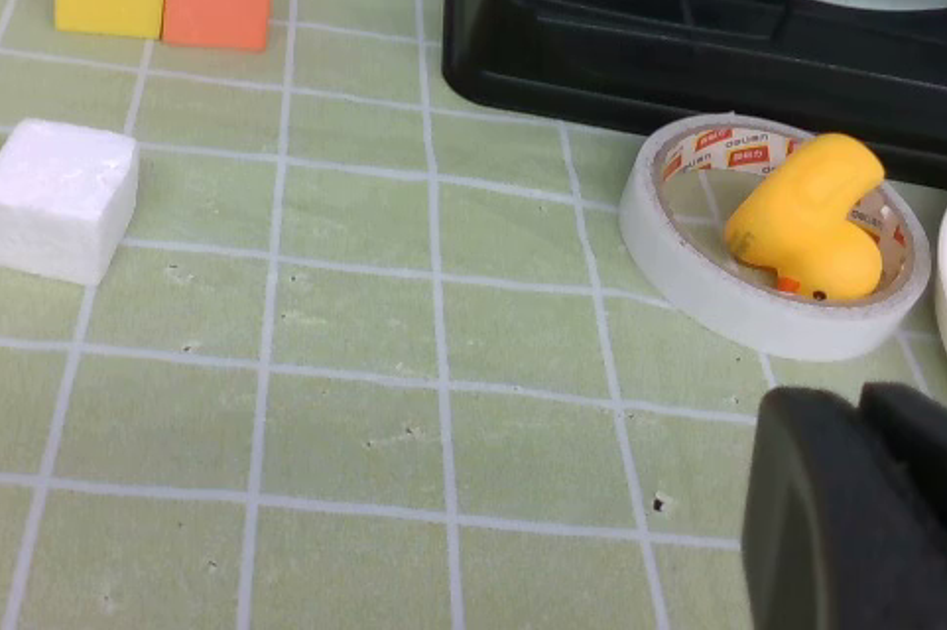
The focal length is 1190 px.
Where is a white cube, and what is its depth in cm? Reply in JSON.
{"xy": [58, 195], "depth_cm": 32.8}
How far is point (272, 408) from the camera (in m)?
0.32
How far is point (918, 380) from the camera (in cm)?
37.3
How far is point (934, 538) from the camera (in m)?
0.08
